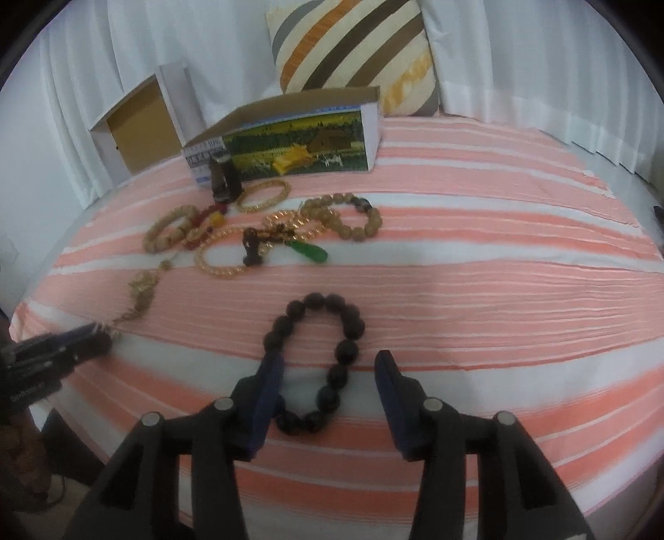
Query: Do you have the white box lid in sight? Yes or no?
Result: Yes.
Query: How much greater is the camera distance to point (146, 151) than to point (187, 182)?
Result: Roughly 248 millimetres.
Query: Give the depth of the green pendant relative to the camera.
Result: Roughly 193 millimetres.
